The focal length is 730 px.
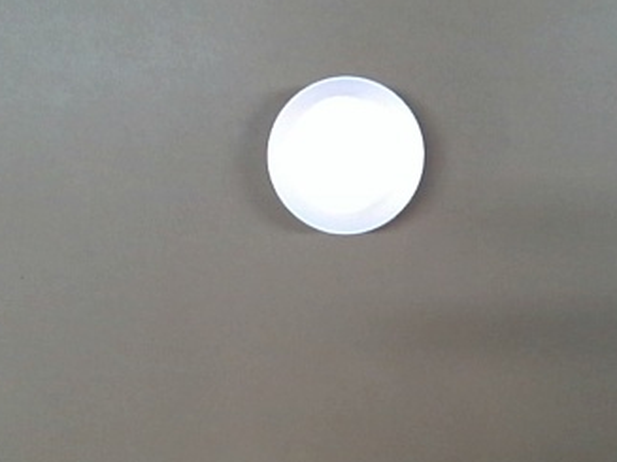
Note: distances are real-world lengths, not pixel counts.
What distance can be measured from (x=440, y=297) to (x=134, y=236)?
0.862 ft

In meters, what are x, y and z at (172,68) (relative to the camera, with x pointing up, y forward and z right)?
(0.130, 0.598, -0.110)

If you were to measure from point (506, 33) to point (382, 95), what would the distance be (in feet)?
0.37

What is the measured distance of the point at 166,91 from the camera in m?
0.60

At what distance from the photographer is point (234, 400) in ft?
2.08

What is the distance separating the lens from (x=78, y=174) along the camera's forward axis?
0.61 m

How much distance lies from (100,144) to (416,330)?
12.05 inches

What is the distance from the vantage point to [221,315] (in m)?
0.62

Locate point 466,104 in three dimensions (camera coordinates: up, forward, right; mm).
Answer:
(101, 596, 128)

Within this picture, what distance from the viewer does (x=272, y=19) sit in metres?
0.59

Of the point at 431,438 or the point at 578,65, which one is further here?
the point at 431,438

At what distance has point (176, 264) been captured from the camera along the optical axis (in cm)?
61.9

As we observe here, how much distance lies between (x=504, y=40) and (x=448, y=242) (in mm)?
167

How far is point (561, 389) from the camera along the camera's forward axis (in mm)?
622

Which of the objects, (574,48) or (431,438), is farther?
(431,438)

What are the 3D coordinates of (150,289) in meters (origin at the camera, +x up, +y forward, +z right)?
(-0.050, 0.623, -0.135)

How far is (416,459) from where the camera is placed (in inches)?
24.96

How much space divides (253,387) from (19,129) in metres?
0.29

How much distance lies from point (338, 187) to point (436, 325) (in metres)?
0.14

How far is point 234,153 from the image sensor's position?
606 mm
